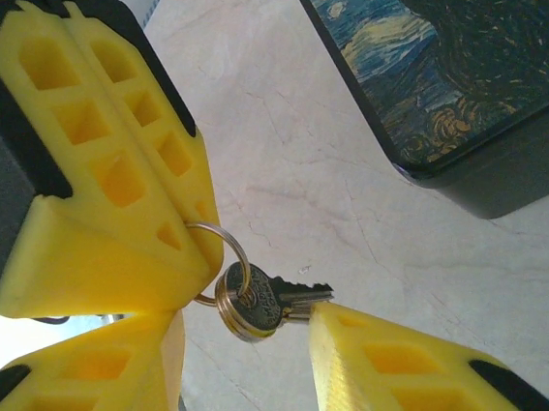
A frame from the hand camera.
If the box @ <438, 63> had to be moved to sit on the centre marker, should it go left or right?
left

If you push the box @ <438, 63> toward the centre of the photo, on which side of it are you, right or left?
right

